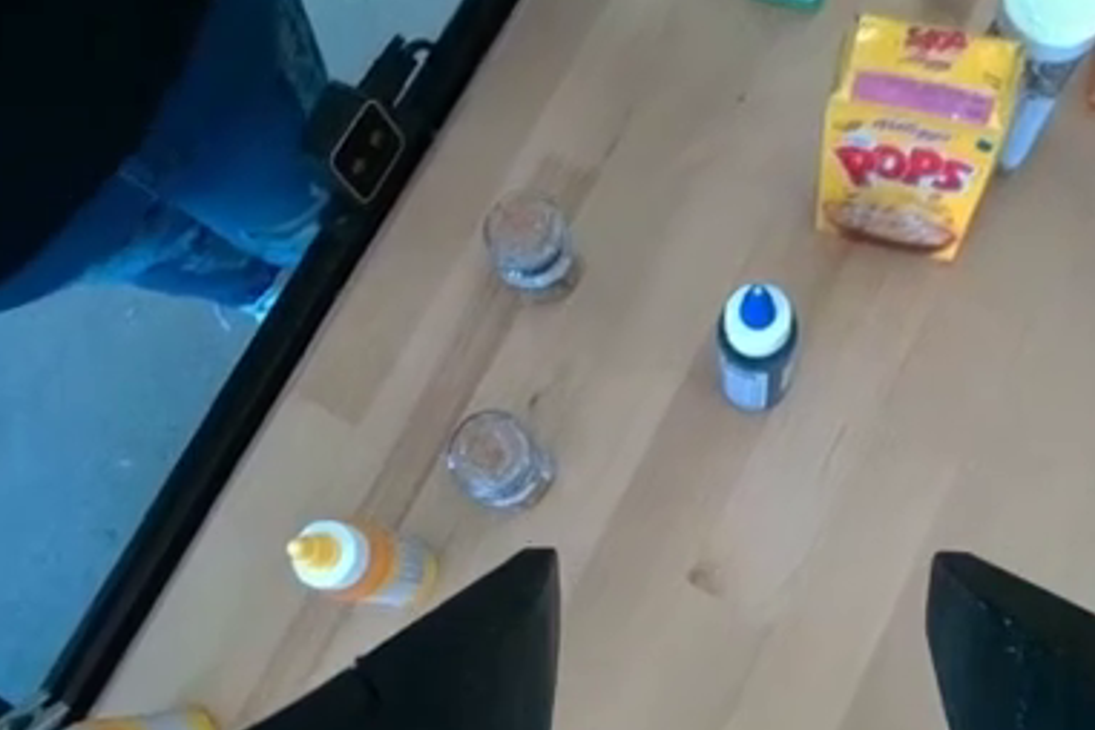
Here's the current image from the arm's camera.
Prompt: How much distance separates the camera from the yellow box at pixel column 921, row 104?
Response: 0.365 metres

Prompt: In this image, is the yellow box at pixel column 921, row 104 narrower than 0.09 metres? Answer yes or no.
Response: yes

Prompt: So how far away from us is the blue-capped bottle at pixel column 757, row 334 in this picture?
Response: 0.377 metres

